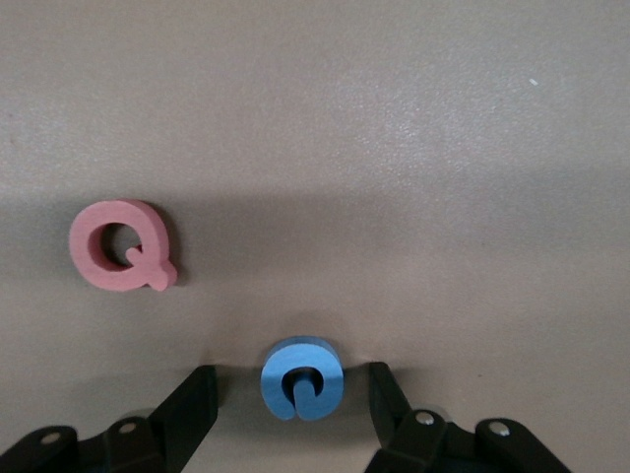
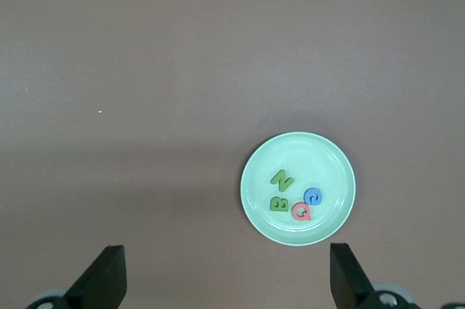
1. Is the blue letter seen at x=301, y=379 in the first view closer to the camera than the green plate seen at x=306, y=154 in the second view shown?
yes
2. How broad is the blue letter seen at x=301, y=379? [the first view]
roughly 3.0 cm
